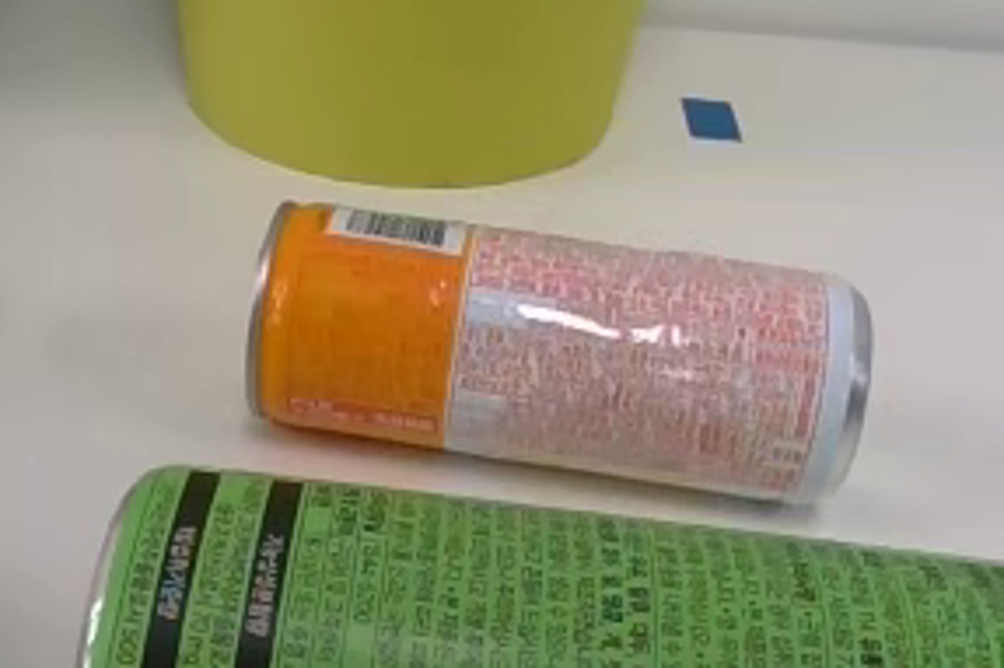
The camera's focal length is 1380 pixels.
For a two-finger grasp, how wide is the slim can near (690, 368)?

~2.0 inches

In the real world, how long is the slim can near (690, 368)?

~5.2 inches

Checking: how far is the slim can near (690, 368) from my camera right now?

~11.4 inches

